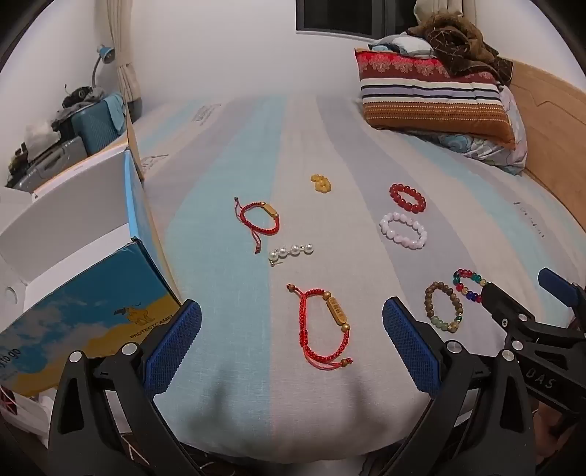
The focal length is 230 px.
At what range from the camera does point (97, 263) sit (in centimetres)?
10.7

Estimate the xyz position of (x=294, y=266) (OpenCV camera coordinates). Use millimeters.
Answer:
(4, 29, 252)

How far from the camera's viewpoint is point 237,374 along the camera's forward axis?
0.166m

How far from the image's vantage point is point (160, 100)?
0.993 meters

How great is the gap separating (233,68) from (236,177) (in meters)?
0.987

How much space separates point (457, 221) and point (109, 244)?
58.6 cm

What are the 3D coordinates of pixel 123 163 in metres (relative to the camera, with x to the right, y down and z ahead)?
(-0.248, -0.113, 0.250)

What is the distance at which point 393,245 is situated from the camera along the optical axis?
0.921 feet

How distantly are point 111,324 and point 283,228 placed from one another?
0.233 m

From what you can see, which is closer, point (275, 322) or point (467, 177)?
point (275, 322)

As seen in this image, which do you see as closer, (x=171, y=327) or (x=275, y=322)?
(x=171, y=327)

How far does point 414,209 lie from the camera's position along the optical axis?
13.28 inches

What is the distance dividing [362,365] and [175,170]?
0.525 m

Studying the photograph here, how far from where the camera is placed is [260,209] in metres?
0.327

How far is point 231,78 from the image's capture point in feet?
3.169

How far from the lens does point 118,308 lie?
0.447ft

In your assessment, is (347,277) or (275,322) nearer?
(275,322)
